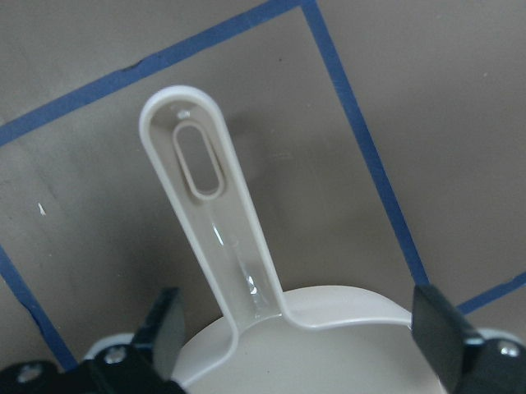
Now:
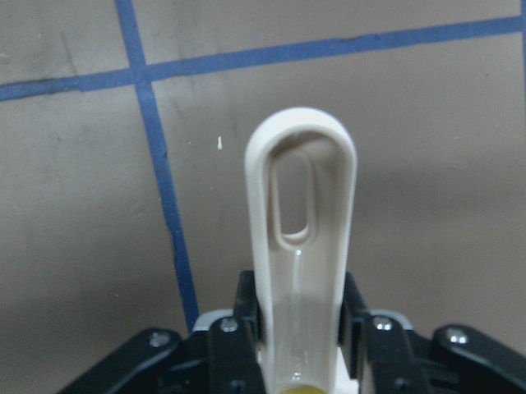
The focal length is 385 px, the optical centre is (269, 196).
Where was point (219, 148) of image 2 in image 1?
[43, 214]
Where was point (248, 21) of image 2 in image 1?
[23, 82]
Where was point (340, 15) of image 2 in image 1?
[112, 47]
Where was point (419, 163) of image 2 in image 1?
[247, 165]
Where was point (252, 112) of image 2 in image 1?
[62, 168]
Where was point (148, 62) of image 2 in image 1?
out of view
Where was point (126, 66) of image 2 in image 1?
out of view
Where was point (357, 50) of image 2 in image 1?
[142, 76]
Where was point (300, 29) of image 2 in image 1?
[78, 74]
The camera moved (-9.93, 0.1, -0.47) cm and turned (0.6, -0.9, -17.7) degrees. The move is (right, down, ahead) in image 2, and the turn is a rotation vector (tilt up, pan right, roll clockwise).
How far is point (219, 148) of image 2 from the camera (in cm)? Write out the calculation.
Same point in image 1: (43, 214)
Lens distortion: small
Without the rotation = (43, 214) rotated by (-0.6, 0.9, 17.7) degrees = (56, 150)
Shift in x = 56 - 219 = -163 px
Pixels from centre = 56 - 269 = -213 px
Depth = (focal length · move right - pixels from centre · move ahead) / shift = (385 · (-9.93) - (-213) · (-0.47)) / (-163) = (-3823.05 - 100.11) / (-163) = -3923.16 / (-163) = 24.1 cm
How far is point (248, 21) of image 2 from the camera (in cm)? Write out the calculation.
Same point in image 1: (23, 82)
Lens distortion: small
Without the rotation = (23, 82) rotated by (-0.6, 0.9, 17.7) degrees = (77, 20)
Shift in x = 77 - 248 = -171 px
Pixels from centre = 77 - 269 = -192 px
Depth = (focal length · move right - pixels from centre · move ahead) / shift = (385 · (-9.93) - (-192) · (-0.47)) / (-171) = (-3823.05 - 90.24) / (-171) = -3913.29 / (-171) = 22.9 cm
